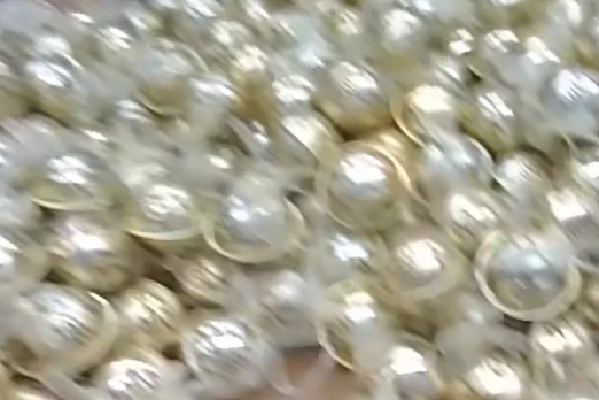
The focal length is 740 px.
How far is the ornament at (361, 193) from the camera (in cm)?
53.6
